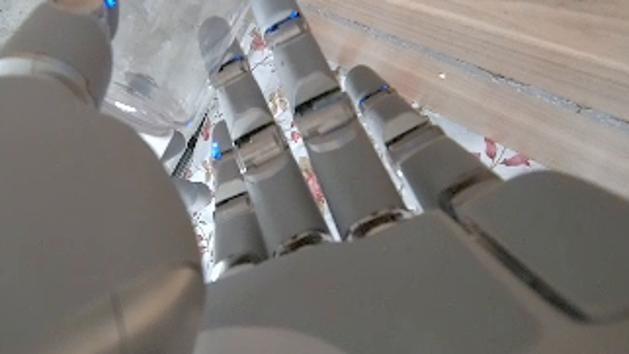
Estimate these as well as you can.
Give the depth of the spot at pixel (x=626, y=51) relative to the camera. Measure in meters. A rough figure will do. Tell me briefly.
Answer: Relative to the camera, the spot at pixel (x=626, y=51) sits at a depth of 0.17 m.
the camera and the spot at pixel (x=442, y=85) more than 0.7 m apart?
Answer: No
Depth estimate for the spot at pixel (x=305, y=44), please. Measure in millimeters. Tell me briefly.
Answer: Measured from the camera, the spot at pixel (x=305, y=44) is 139 mm away.
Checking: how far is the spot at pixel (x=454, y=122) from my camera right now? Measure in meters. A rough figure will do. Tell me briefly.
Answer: The spot at pixel (x=454, y=122) lies at roughly 0.57 m from the camera.
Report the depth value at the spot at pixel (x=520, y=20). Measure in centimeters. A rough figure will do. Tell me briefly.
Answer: The spot at pixel (x=520, y=20) has a depth from the camera of 19 cm.
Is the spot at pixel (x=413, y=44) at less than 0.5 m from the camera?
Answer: Yes
